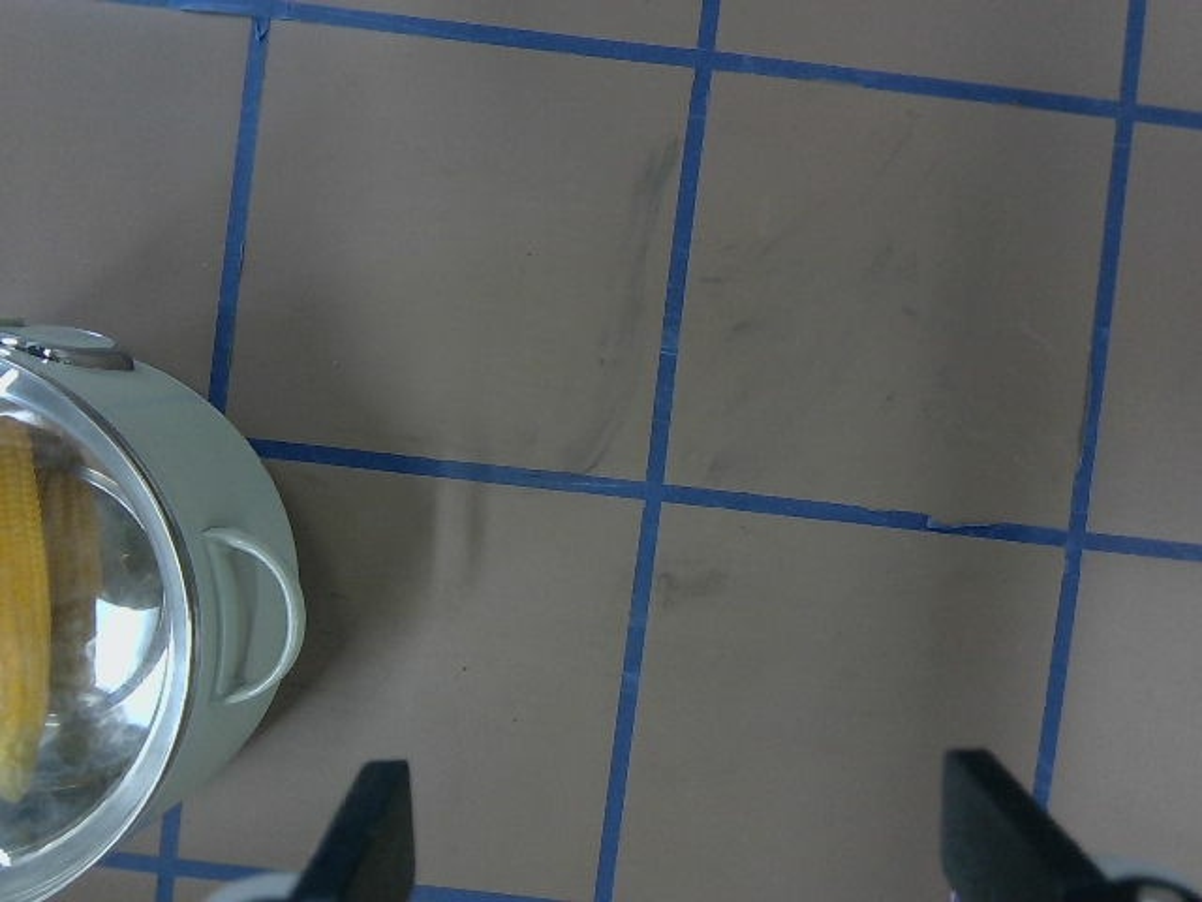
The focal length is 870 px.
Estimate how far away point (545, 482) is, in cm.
48.2
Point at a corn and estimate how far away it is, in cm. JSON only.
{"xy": [23, 545], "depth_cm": 40.1}
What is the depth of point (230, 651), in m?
0.36
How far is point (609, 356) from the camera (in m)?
0.48
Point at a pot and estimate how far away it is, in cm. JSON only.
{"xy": [143, 517], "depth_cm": 34.0}
